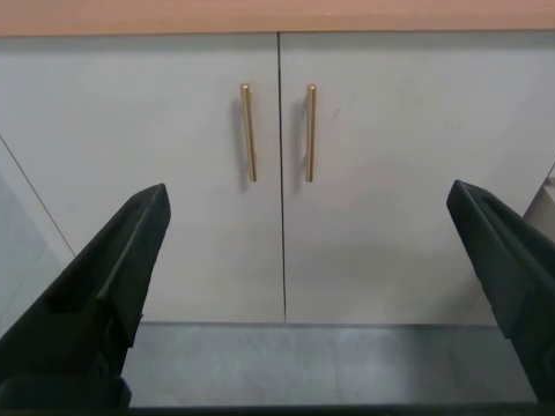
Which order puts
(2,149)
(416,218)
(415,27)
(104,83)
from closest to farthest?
(415,27), (104,83), (2,149), (416,218)

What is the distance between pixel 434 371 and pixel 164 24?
937 mm

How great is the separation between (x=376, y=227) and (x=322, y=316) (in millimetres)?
312

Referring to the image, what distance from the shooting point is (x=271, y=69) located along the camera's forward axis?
0.460 metres

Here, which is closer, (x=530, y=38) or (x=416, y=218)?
(x=530, y=38)

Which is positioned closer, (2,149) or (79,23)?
(79,23)

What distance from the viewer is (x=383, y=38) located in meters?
0.429

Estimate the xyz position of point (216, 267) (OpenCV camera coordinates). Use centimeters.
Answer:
(-11.8, 11.6, 74.3)

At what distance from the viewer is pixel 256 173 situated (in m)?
0.540

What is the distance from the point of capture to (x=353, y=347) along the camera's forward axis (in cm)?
97.1

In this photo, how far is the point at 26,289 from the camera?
2.115 feet

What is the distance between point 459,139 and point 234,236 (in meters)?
0.392

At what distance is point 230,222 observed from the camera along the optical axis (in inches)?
25.71

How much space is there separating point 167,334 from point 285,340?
1.018 feet

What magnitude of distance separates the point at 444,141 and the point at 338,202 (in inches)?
7.18

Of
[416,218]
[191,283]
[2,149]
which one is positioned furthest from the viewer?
[191,283]

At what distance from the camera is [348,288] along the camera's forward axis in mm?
797

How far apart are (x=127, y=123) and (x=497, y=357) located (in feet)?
3.269

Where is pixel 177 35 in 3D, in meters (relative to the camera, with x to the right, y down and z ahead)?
(-0.113, -0.195, 0.433)

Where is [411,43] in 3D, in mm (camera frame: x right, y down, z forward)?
(152, -187, 432)

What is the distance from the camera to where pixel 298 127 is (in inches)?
20.44

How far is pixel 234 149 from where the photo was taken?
0.544 m

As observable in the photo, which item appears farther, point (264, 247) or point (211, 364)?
point (211, 364)
